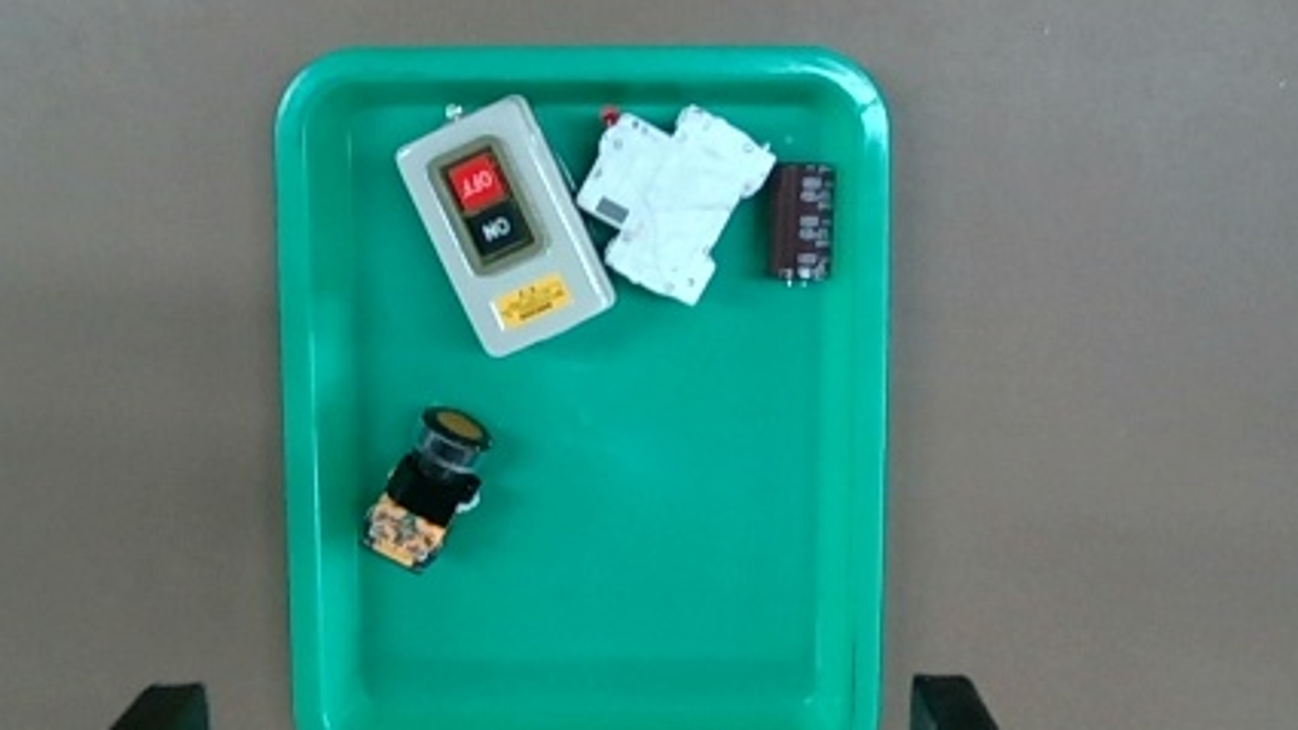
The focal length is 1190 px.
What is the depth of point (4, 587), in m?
0.556
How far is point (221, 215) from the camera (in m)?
0.538
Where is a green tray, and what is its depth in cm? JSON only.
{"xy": [655, 606], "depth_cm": 55.4}
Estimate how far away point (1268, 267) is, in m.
0.541
